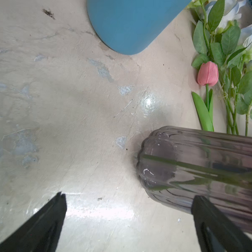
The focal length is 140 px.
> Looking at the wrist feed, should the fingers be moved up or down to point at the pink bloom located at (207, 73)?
up
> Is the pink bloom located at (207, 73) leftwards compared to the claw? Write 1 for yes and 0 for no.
0
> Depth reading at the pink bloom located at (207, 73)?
around 26.7 cm
